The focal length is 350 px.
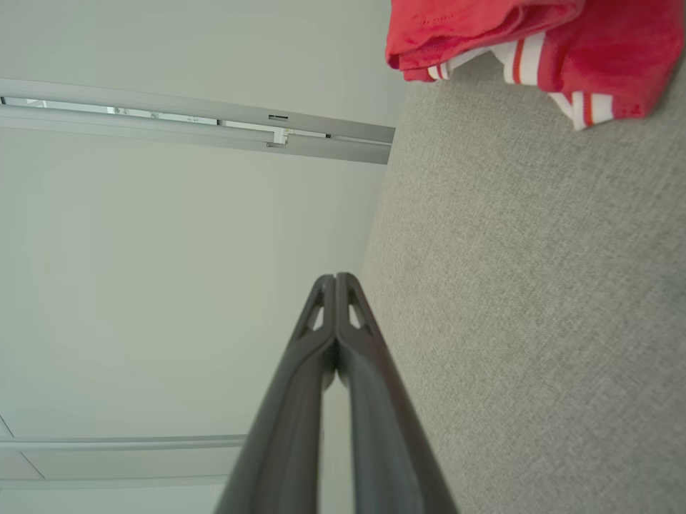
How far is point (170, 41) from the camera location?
1.840 ft

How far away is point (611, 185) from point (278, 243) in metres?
0.70

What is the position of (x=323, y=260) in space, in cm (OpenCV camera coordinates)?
(-4.7, 1.0, 83.0)

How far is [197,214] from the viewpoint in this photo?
72.6cm

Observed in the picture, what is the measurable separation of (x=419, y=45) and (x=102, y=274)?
0.84 meters

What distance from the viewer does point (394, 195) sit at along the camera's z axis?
0.37m

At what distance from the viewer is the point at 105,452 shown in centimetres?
106.7

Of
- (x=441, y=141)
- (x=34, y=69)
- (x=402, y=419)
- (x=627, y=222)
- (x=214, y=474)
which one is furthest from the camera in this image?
(x=214, y=474)

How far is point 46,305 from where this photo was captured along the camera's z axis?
782 millimetres

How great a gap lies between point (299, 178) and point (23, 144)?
51.5cm

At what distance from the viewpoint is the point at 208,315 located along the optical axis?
86.9cm

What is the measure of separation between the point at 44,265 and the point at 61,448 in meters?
0.69

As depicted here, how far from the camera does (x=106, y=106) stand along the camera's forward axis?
1.932 ft

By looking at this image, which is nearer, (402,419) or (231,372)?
(402,419)

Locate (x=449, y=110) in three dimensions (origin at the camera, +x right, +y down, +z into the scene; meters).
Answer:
(0.078, -0.108, 0.261)

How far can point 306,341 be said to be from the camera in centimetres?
7.9

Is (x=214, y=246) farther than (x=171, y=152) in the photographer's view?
Yes
